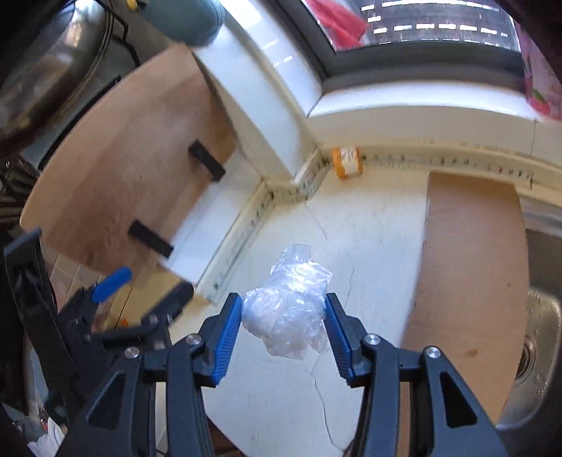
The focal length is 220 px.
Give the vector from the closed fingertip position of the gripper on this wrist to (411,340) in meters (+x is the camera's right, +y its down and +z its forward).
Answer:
(0.143, 0.074, 0.060)

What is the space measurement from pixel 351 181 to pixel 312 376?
13.10 inches

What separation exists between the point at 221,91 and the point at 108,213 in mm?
239

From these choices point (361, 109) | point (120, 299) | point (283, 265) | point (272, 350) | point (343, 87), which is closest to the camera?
point (272, 350)

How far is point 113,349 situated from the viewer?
0.09m

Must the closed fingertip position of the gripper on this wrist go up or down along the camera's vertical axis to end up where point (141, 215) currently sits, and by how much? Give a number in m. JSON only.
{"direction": "up", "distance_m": 0.072}

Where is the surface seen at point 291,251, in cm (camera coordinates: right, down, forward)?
(0.7, 0.7, 15.5)

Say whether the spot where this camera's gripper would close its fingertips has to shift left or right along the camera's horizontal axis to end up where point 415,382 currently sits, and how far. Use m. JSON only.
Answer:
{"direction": "right", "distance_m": 0.053}

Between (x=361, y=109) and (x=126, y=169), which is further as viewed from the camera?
(x=361, y=109)

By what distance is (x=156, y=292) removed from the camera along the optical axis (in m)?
0.56

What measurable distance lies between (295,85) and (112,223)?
39.0cm

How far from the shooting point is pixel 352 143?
0.37 metres

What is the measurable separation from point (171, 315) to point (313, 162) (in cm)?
38.4

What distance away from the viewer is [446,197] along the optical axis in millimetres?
245

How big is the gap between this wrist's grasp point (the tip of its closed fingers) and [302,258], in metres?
0.03

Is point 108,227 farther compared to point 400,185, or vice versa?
point 400,185

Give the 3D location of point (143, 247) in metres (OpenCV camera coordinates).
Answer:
(-0.201, 0.009, 0.265)

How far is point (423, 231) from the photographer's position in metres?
0.25

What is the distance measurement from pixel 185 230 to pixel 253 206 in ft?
0.49

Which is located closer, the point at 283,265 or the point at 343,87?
the point at 283,265

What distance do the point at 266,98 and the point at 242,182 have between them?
0.18 meters

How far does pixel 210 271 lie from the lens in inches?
15.40

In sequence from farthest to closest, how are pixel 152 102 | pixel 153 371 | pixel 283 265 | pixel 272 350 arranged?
pixel 152 102
pixel 283 265
pixel 272 350
pixel 153 371

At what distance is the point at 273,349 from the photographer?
12.0cm

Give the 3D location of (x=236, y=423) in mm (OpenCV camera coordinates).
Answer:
(-69, 278, 235)

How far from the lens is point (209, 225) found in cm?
38.8

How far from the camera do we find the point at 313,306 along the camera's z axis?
0.12 metres
